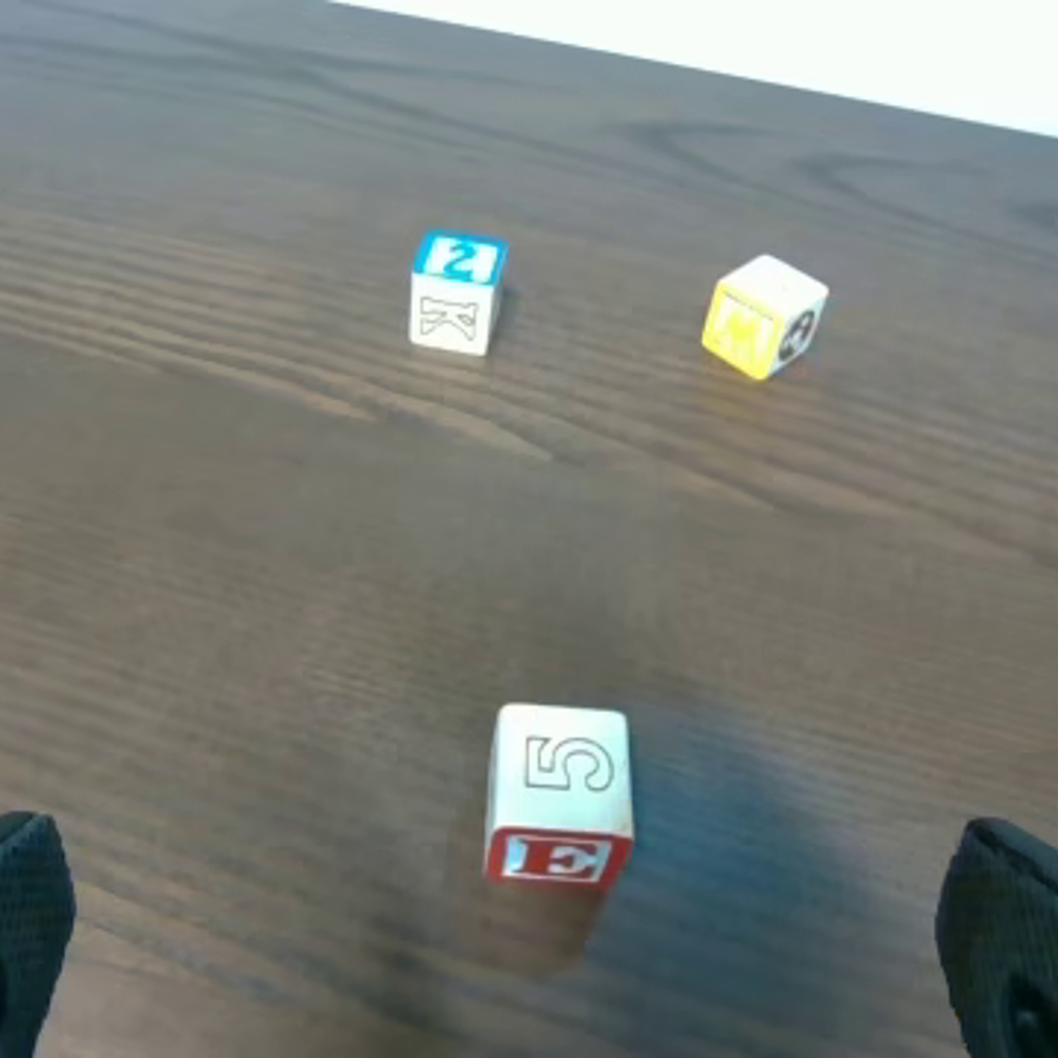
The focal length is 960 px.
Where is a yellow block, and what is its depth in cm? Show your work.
Position in the image: (742, 336)
Opposite edges: (709, 311), (774, 352)
Span in the image = √((774 - 709)² + (352 - 311)²) = 77 px
Physical span ≈ 2.8 cm
Depth = focal length × physical span / span in the image = 960 × 2.8 / 77 = 34.9 cm
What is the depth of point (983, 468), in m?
0.34
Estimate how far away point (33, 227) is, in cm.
37.9
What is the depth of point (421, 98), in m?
0.49
